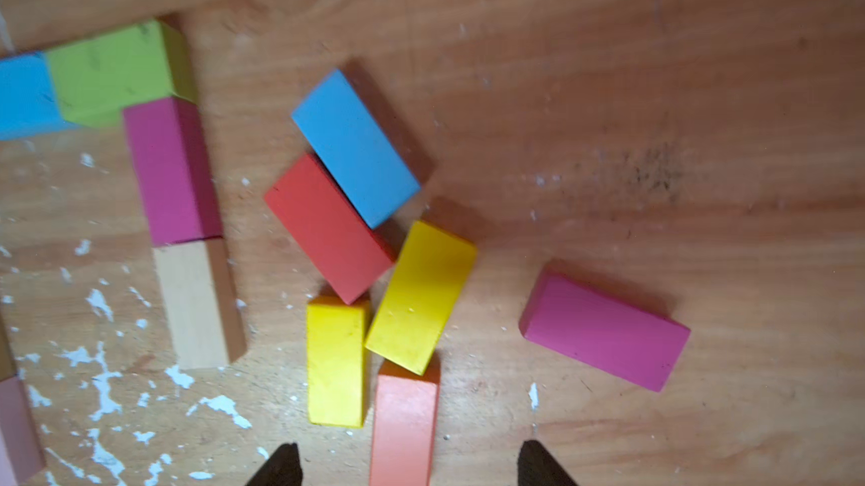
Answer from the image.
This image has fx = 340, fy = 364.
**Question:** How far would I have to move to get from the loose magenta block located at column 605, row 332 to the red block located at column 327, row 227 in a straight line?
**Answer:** 128 mm

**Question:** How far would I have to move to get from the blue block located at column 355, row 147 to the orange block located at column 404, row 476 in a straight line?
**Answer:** 149 mm

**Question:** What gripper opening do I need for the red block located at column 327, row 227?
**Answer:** 30 mm

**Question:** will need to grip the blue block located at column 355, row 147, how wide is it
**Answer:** 29 mm

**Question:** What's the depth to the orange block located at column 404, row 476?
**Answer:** 168 mm

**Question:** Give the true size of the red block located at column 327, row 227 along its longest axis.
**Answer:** 60 mm

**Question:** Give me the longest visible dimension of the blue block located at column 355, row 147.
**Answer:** 60 mm

